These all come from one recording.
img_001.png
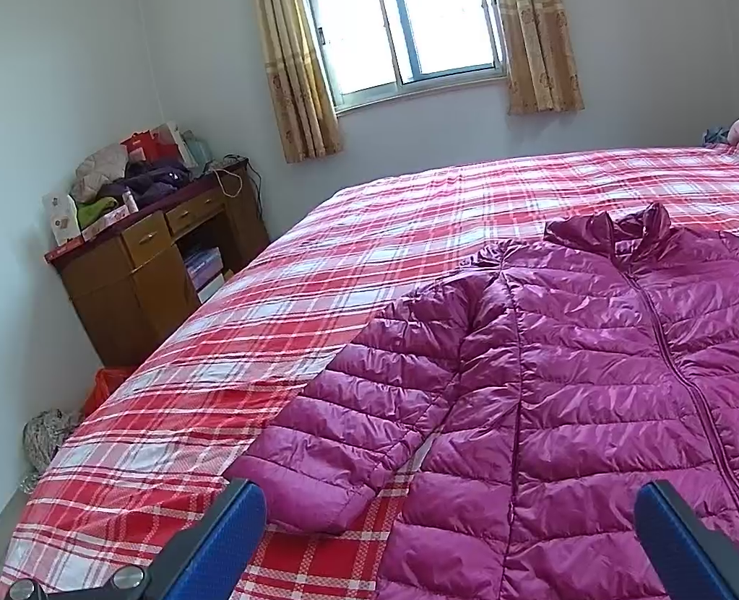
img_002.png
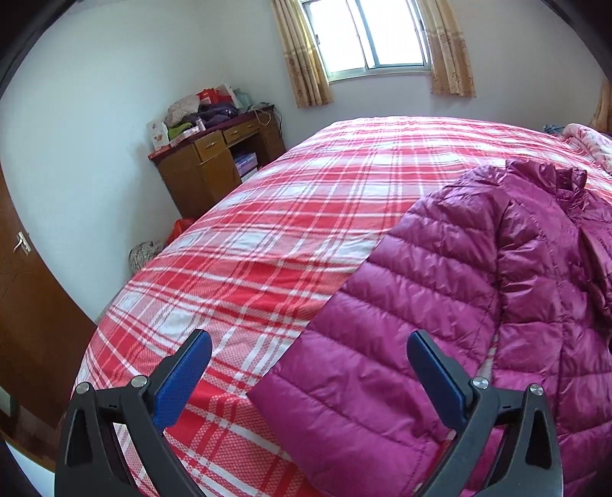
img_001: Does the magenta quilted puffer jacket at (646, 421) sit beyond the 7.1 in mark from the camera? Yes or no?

yes

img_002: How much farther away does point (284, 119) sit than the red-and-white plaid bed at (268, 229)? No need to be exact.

67 in

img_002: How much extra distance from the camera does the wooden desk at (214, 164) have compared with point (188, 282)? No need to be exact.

47 in

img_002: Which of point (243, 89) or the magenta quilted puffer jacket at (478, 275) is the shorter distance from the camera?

the magenta quilted puffer jacket at (478, 275)

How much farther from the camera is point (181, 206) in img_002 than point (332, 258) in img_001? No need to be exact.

35 in

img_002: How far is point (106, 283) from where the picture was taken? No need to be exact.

51 in

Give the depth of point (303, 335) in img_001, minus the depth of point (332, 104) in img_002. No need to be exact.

-48 in

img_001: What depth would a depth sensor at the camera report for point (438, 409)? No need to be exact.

15 in

